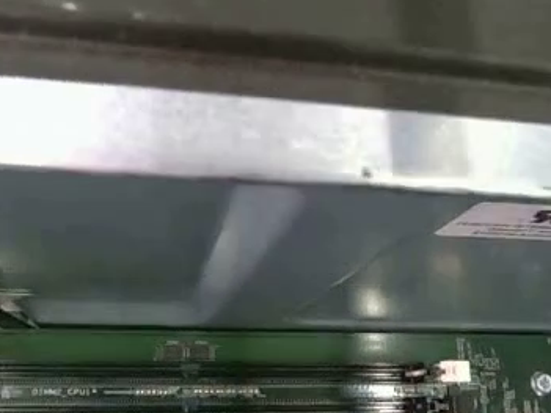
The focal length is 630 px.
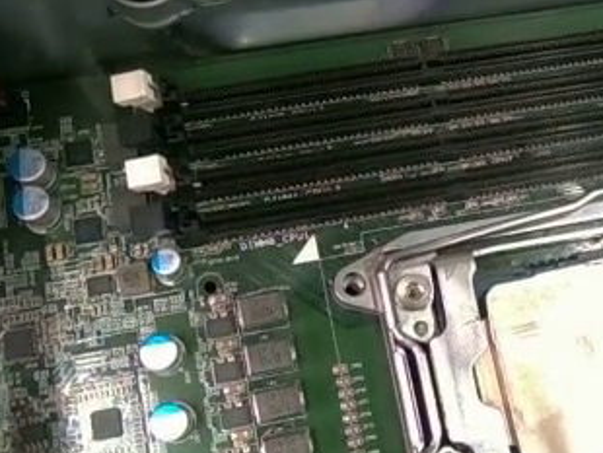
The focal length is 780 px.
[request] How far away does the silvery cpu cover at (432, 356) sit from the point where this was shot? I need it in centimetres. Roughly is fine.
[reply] The z-distance from the camera to the silvery cpu cover at (432, 356) is 17 centimetres.
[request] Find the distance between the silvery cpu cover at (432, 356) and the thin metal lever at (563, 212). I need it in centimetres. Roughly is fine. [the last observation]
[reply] Taking depth into account, the silvery cpu cover at (432, 356) and the thin metal lever at (563, 212) are 5 centimetres apart.
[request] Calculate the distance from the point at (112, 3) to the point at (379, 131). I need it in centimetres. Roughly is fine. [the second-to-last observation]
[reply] The point at (112, 3) and the point at (379, 131) are 2 centimetres apart.
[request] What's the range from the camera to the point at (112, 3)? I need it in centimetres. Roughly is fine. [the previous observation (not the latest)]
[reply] The point at (112, 3) is at a depth of 5 centimetres.
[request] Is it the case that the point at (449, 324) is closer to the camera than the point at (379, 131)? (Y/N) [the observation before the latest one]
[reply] N.
